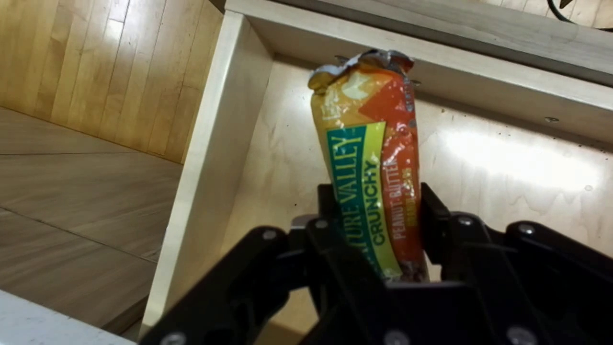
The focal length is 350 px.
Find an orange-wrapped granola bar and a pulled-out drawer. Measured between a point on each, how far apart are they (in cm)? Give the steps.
Orange-wrapped granola bar: at (369, 167), depth ≈ 14.5 cm
Pulled-out drawer: at (223, 134), depth ≈ 25.0 cm
Offset across the image ≈ 9.0 cm
Depth offset = 25.0 − 14.5 = 10.5 cm
Straight-line distance = √(offset across the image² + depth offset²) = √(9.0² + 10.5²) = 13.8 cm
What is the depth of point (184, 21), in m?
1.049
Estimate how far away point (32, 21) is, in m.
1.115
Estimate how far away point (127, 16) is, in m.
1.074
